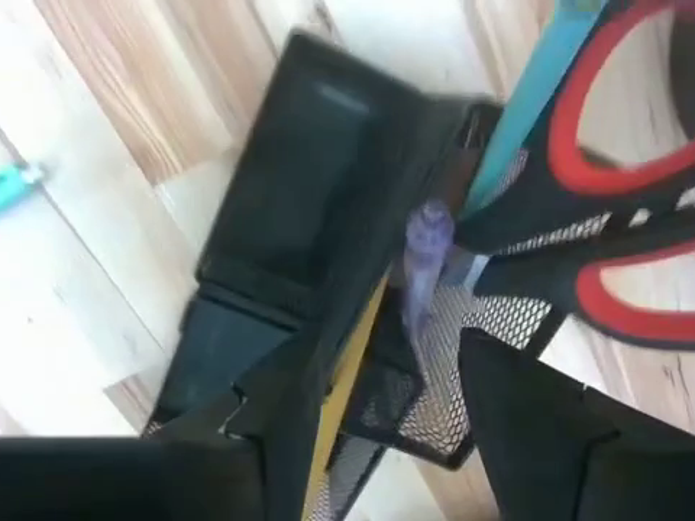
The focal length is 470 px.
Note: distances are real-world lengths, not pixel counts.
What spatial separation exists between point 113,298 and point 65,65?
0.108m

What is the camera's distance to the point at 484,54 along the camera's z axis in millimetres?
201

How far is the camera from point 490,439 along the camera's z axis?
8.8cm

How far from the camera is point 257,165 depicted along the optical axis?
205 mm

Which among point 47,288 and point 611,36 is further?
point 47,288

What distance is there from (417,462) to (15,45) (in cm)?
29.0

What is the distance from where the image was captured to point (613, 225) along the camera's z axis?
103 mm

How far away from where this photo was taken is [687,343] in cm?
10.2

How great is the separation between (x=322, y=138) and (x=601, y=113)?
0.127m

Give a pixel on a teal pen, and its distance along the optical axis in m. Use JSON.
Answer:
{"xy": [519, 107], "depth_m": 0.103}

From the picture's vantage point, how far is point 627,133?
0.708 feet

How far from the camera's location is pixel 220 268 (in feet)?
0.694

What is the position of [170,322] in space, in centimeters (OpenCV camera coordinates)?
(-9.1, 3.2, 23.9)

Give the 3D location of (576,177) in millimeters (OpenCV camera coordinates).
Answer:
(50, -18, 101)

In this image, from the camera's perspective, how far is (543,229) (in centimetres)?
11.2

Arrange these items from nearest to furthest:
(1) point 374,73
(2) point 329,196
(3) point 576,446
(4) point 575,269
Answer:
(3) point 576,446
(4) point 575,269
(1) point 374,73
(2) point 329,196

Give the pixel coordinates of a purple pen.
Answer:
(423, 253)

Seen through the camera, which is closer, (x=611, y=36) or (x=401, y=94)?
(x=611, y=36)

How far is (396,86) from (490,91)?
4.7cm
